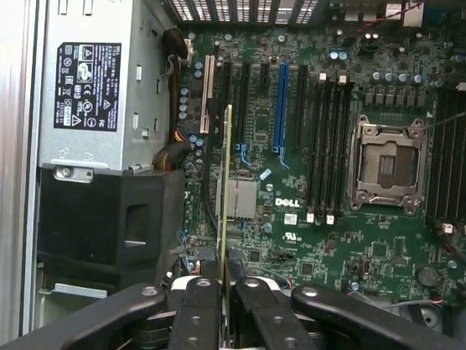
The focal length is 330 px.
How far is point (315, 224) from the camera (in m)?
0.364
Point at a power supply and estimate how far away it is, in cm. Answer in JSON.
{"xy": [96, 89], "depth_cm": 24.3}
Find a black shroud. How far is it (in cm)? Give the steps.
Pixel: (108, 224)
Opposite edges: (108, 290), (112, 171)
Size in pixels = √((112 − 108)² + (290 − 171)²) = 119 px
Actual size ≈ 9.4 cm
Distance from the camera = focal length × actual size / size in pixels = 330 × 9.4 / 119 = 26.1 cm
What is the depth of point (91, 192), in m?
0.243
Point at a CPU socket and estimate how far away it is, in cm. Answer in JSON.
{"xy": [388, 165], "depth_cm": 35.0}
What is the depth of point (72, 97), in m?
0.245
